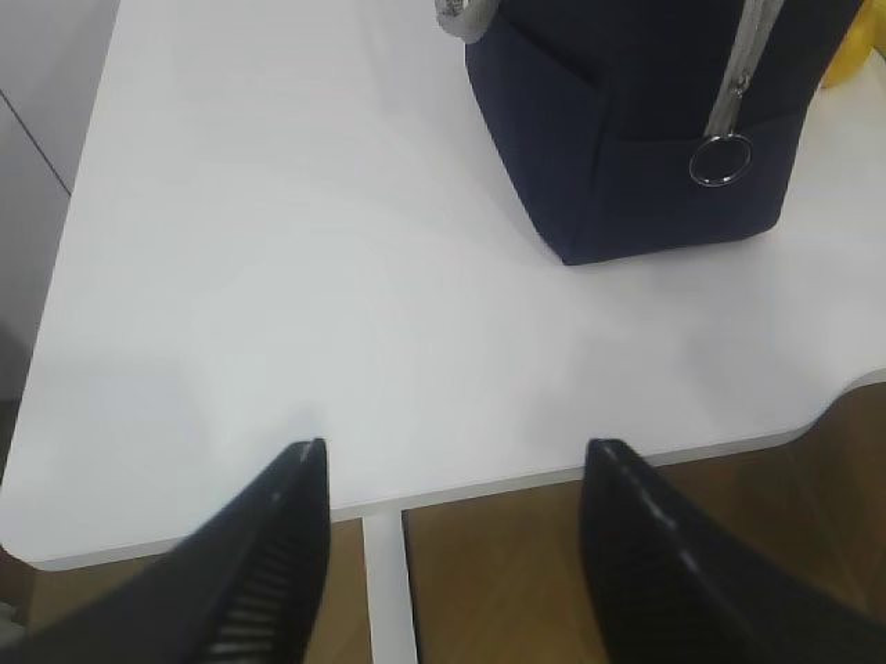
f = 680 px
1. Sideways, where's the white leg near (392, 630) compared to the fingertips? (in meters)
Probably 0.037 m left.
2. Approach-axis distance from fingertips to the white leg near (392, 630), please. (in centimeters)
The white leg near (392, 630): 24.4 cm.
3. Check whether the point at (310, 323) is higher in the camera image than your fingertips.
Yep.
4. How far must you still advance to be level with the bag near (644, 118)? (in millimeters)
281 mm more.
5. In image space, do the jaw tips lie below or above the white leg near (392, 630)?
The jaw tips appear above the white leg near (392, 630) in the image.
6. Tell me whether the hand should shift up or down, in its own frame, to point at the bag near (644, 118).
You'd move up.
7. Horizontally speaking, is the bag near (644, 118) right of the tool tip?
yep
